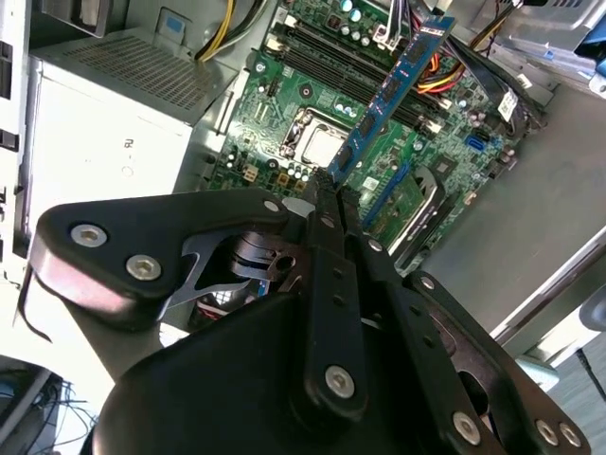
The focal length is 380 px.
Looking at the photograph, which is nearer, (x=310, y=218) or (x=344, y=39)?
(x=310, y=218)

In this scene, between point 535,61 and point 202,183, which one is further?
point 202,183

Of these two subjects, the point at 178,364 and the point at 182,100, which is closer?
the point at 178,364

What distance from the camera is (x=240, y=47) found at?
31.2cm

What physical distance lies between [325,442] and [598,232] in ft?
0.76

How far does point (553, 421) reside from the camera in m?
0.08

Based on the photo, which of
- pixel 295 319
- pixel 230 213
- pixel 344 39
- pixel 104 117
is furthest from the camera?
pixel 344 39

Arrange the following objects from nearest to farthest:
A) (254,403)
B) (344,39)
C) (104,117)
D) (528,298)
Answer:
(254,403)
(104,117)
(528,298)
(344,39)

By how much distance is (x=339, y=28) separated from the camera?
0.29 meters

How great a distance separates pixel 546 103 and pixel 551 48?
0.495ft

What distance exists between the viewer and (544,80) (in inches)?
12.64

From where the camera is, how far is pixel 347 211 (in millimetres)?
141

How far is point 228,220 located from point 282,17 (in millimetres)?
250

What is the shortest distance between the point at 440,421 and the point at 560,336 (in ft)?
1.72

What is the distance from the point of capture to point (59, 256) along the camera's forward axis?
6.8 centimetres

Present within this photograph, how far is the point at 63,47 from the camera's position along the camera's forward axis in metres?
0.20

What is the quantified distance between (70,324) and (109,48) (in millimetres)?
223

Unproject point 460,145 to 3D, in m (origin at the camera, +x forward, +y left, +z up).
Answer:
(0.341, -0.145, 0.073)

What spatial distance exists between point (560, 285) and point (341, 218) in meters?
0.18

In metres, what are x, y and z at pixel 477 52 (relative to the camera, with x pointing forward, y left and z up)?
(0.248, -0.118, 0.115)

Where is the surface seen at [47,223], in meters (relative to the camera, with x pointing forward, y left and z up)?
(0.072, 0.049, 0.000)

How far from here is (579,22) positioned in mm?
184

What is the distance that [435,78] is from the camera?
251mm
